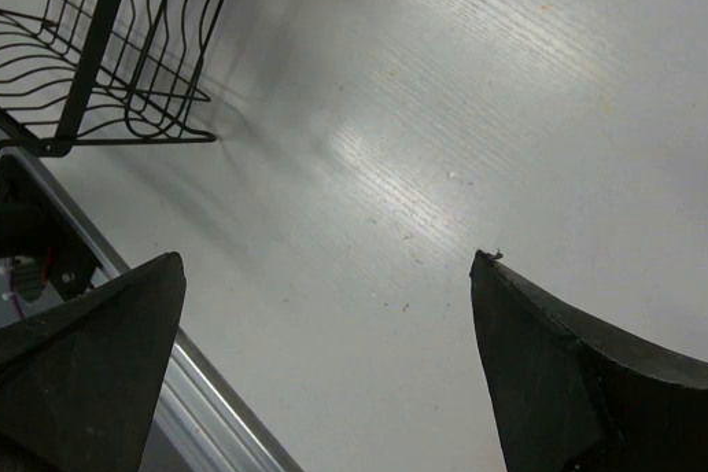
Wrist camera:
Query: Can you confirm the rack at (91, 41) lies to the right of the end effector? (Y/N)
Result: N
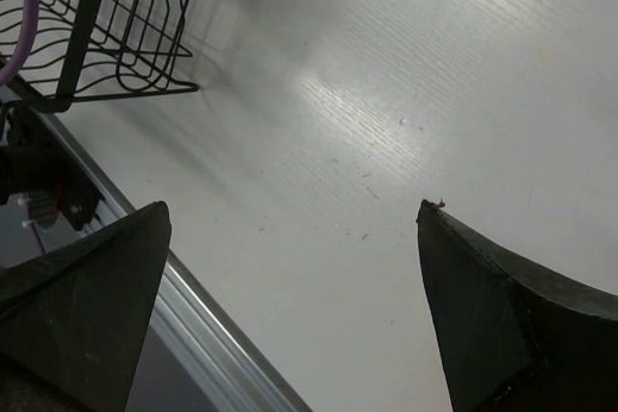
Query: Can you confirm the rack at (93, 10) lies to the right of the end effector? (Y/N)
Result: N
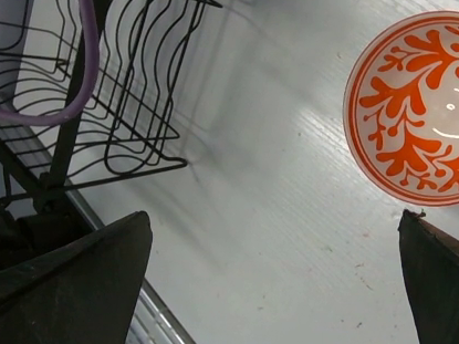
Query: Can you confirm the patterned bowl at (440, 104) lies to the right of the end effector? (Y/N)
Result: Y
